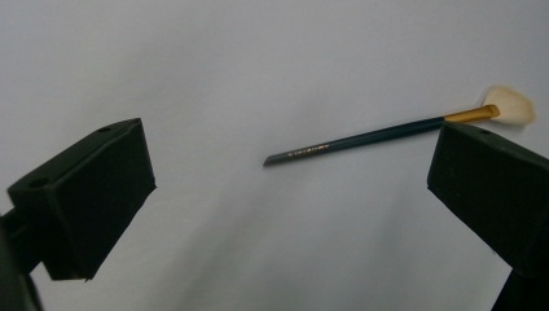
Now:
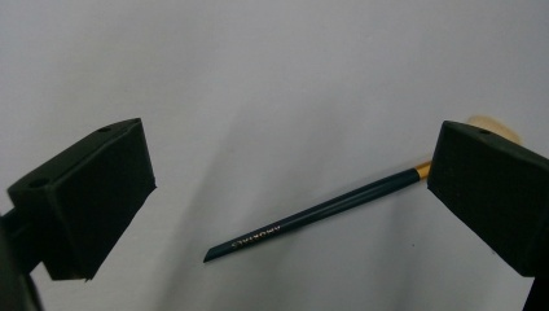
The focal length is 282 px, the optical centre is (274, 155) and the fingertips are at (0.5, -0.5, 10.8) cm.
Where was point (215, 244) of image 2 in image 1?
[274, 153]
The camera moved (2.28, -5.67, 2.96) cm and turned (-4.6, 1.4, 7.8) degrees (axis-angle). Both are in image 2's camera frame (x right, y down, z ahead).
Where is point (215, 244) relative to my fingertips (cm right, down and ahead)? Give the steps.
Match in image 1: (274, 153)
Lens distortion: small
Corrected for the turn = (274, 153) rotated by (4.6, -1.4, -7.8) degrees = (265, 131)
Parallax in y = 131 - 244 = -113 px
Pixels from centre = 131 - 155 = -24 px
Depth = (focal length * move down - pixels from centre * move ahead) / parallax = (282 * (-5.67) - (-24) * 2.96) / (-113) = (-1598.94 - (-71.04)) / (-113) = -1527.9 / (-113) = 13.5 cm
Right of the camera = (x - centre x) * depth / focal length = (215 - 274) * 13.5 / 282 = -2.8 cm
Down from the camera = (y - centre y) * depth / focal length = (244 - 155) * 13.5 / 282 = 4.3 cm
From the fingertips = (right, down, depth) - fingertips = (-2.8, 4.3, 13.5) - (0.5, -0.5, 10.8) = (-3.3, 4.8, 2.7) cm
Between the fingers? no
